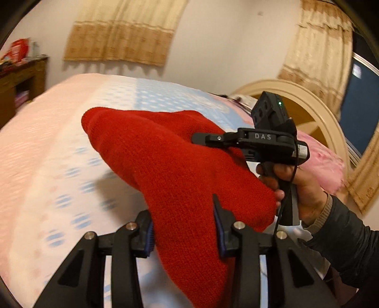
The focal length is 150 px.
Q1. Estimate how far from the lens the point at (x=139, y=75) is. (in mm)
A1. 1740 mm

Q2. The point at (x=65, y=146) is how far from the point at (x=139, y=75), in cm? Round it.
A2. 194 cm

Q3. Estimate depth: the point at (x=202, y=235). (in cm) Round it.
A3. 8 cm

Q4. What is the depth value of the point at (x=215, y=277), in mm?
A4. 69 mm

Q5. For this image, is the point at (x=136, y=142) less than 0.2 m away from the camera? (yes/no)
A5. yes

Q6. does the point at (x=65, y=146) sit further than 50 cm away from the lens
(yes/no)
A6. no

